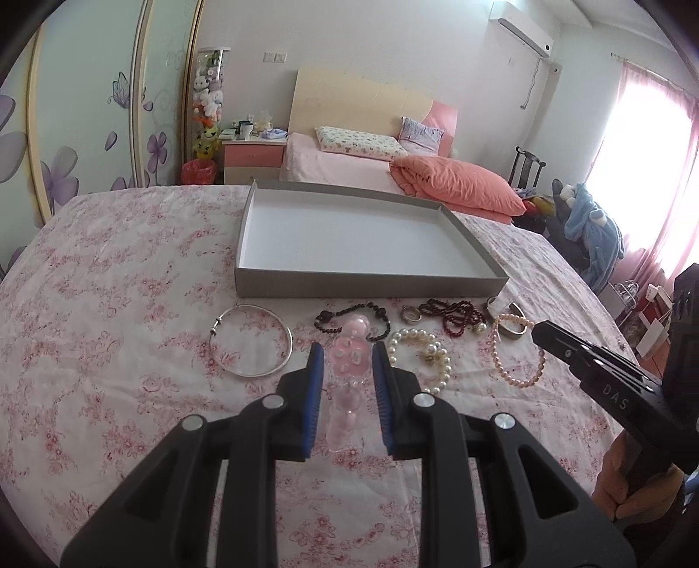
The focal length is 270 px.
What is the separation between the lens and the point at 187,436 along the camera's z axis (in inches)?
2.07

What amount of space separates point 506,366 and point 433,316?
0.100m

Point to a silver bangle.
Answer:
[251, 341]

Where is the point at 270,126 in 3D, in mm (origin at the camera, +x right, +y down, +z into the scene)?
(-602, -1226, 1752)

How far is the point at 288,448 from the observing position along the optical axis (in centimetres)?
5.8

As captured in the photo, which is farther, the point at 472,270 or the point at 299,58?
the point at 299,58

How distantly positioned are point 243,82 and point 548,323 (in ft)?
7.543

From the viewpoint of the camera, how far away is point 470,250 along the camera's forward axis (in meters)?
0.381

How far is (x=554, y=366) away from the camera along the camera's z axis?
0.830ft

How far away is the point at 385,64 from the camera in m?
1.633

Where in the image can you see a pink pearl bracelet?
(516, 354)

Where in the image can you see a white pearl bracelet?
(420, 354)

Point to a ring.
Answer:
(411, 313)

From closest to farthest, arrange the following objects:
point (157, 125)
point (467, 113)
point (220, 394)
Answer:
point (220, 394), point (157, 125), point (467, 113)

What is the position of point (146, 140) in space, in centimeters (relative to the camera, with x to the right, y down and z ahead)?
(-116.3, -83.6, 104.3)

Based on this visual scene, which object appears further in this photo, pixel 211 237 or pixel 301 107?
pixel 301 107

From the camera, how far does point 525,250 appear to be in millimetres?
481

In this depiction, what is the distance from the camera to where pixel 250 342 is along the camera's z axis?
0.204 metres

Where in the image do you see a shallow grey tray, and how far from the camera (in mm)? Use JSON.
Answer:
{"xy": [306, 284], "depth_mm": 239}

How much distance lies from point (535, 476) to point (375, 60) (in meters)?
2.440

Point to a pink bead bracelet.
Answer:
[350,354]

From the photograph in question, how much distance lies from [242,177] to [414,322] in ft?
6.231

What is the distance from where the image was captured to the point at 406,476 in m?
0.148
